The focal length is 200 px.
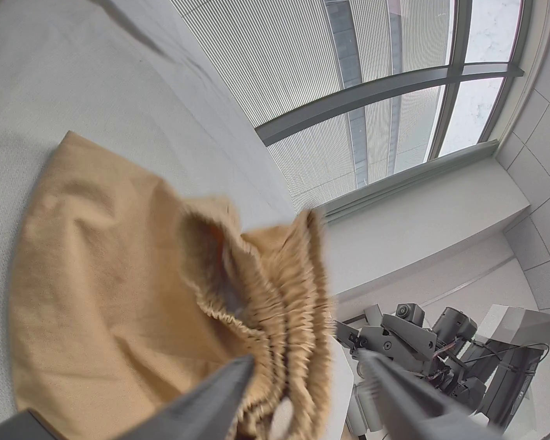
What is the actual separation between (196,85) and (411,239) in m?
2.005

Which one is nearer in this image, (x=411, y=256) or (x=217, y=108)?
(x=217, y=108)

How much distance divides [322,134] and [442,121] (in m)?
1.263

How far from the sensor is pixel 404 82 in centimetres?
109.3

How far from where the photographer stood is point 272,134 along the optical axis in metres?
1.295

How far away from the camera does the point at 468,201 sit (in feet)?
5.096

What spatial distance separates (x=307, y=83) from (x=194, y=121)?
3.379 feet

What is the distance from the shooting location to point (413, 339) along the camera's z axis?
0.131 metres

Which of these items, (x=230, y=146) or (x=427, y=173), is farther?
(x=427, y=173)

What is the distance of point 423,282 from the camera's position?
199.8 centimetres

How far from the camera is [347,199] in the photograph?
1.909 metres

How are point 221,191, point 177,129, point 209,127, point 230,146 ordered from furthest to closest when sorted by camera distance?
1. point 230,146
2. point 209,127
3. point 221,191
4. point 177,129

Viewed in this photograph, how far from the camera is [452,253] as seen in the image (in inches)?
70.66

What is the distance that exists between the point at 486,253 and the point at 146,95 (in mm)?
3333

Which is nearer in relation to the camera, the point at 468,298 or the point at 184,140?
the point at 184,140

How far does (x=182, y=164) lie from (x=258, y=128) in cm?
114.5

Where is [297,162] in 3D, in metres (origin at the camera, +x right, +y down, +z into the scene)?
(0.167, -0.448, 1.571)

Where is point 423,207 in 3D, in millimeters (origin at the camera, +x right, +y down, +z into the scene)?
(1484, -175, 1731)

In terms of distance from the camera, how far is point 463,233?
148.2cm

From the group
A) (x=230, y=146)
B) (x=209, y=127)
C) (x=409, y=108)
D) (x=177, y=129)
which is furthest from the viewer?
(x=409, y=108)

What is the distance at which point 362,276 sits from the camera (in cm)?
175.6

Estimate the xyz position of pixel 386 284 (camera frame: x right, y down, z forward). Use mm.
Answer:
(1306, 739, 2073)

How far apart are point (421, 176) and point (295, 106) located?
147.6 cm
